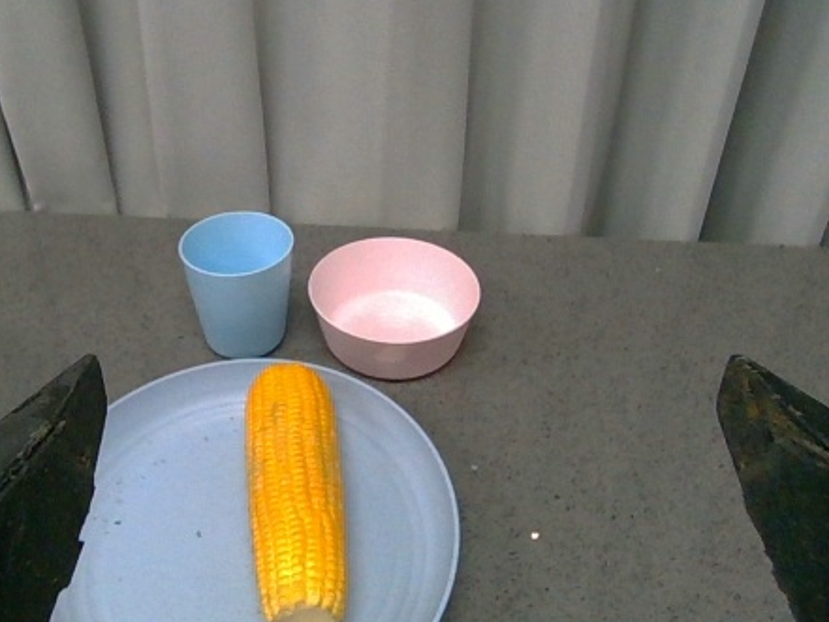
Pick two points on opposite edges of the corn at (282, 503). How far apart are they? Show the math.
Physical span ≈ 4.7 cm
Opposite edges: (250, 505), (342, 500)
Apparent span = √((342 - 250)² + (505 - 500)²) = 92 px
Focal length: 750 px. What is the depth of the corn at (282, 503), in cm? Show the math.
Distance from the camera = focal length · physical span / apparent span = 750 · 4.7 / 92 = 38.3 cm
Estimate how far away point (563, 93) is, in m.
0.611
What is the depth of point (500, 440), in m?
0.467
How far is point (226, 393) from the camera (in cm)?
47.8
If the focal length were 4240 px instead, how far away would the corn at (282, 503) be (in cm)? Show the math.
Distance from the camera = focal length · physical span / apparent span = 4240 · 4.7 / 92 = 216.6 cm
